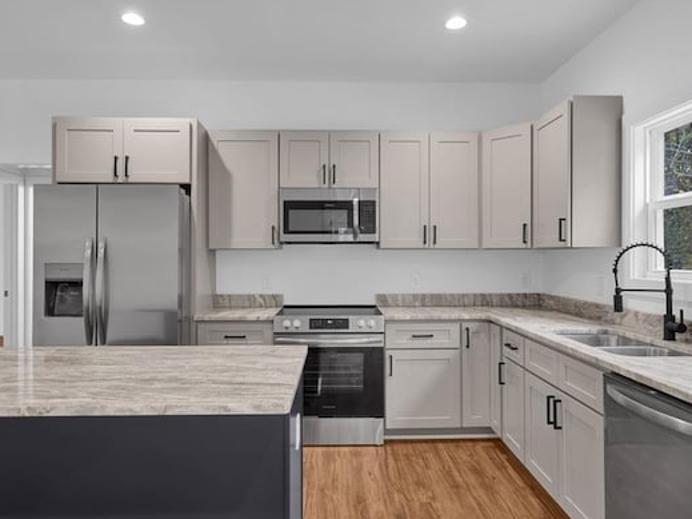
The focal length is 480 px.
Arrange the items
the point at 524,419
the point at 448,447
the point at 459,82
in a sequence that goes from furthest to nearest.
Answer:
the point at 459,82 → the point at 448,447 → the point at 524,419

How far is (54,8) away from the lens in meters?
2.77

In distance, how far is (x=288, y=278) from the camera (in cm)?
401

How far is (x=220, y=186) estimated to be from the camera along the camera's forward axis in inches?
143

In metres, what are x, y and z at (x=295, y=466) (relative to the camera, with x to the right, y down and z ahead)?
(-0.18, 0.73, 1.70)

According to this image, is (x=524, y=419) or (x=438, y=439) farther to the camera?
(x=438, y=439)

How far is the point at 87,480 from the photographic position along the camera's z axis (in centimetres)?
141

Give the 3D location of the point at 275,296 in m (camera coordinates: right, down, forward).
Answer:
(-0.58, 0.31, 3.98)

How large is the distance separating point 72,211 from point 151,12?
1.30 m

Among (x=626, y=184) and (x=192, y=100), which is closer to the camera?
(x=626, y=184)

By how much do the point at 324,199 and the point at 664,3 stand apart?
2322mm

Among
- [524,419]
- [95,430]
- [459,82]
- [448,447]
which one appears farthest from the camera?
[459,82]

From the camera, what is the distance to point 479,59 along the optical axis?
3.50 m

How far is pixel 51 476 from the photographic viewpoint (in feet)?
4.60

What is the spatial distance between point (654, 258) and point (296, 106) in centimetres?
279

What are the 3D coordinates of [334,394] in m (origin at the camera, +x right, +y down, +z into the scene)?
(-0.08, 0.94, 3.37)

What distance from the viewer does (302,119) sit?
3.97 meters

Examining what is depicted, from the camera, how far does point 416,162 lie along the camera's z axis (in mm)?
3703

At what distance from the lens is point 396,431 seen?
11.4 ft

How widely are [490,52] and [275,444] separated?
306cm

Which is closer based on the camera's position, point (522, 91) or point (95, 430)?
point (95, 430)

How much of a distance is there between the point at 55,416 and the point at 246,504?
1.99 feet

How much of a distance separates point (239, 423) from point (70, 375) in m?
0.64
